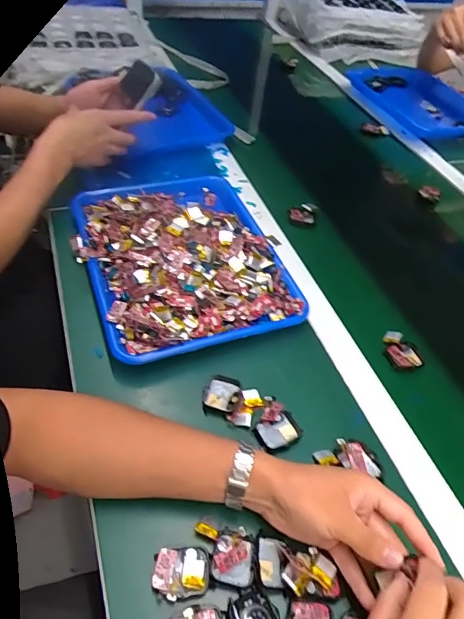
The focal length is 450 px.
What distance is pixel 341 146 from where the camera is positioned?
1355mm

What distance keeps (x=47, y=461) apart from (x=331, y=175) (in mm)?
1346

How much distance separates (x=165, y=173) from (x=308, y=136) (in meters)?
0.768

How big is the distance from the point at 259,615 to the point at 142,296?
0.348 m

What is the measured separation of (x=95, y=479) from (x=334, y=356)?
307 mm

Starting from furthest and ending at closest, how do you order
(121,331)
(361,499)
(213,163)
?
(213,163) → (121,331) → (361,499)

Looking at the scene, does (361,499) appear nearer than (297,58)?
Yes

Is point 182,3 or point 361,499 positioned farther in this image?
point 182,3

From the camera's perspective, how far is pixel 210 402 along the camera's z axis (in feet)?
1.596

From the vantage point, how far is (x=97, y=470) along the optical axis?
380 millimetres

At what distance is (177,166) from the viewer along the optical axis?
787mm

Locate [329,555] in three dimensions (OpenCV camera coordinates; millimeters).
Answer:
(84, 211, 384)

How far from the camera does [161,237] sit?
58.0cm

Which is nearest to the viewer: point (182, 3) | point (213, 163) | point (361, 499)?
point (361, 499)

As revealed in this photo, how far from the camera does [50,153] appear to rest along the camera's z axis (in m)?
0.629

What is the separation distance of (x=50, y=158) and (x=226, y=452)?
0.483 meters

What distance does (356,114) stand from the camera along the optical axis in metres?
1.250

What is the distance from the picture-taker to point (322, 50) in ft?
4.023

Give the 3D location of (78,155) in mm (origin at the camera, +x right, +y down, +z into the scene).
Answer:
(-232, -232, 675)

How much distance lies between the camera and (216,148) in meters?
0.826

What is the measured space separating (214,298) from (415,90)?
91.7cm

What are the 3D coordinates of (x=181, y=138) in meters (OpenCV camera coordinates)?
(-0.090, -0.306, 0.799)
